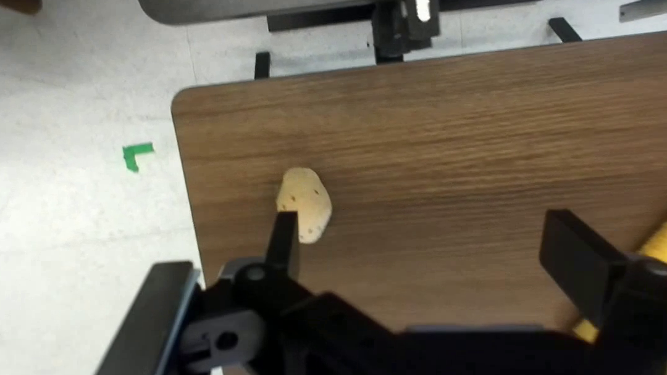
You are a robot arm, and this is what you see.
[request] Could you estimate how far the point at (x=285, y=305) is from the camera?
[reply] Depth: 4.0 inches.
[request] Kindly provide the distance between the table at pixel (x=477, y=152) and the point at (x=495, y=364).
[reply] My estimate is 11.2 inches.
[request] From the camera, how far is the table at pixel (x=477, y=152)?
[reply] It's about 13.6 inches away.
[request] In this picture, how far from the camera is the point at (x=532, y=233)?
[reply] Depth: 14.1 inches.
